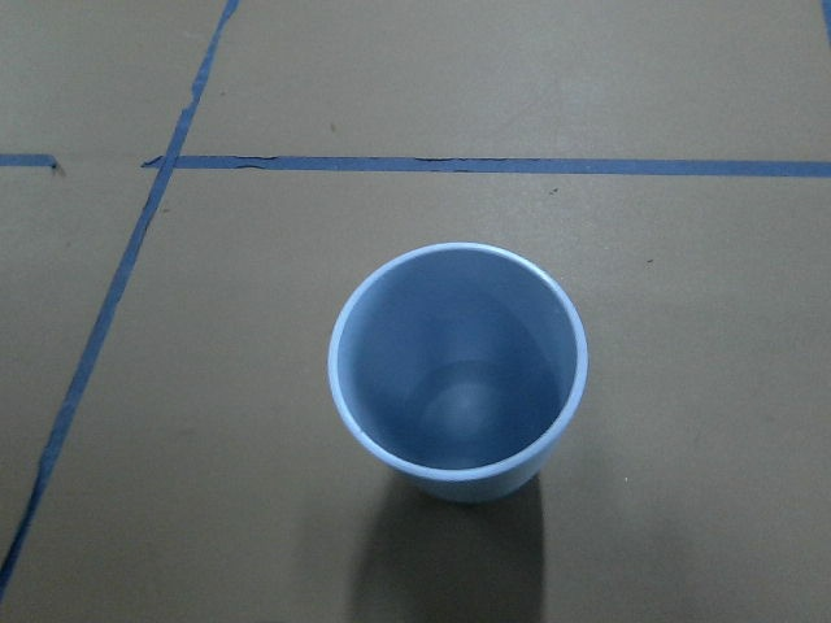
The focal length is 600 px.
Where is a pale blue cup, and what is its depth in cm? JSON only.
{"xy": [460, 353], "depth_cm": 26.2}
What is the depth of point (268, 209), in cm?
35.4
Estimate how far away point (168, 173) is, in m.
0.378
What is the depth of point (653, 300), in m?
0.294
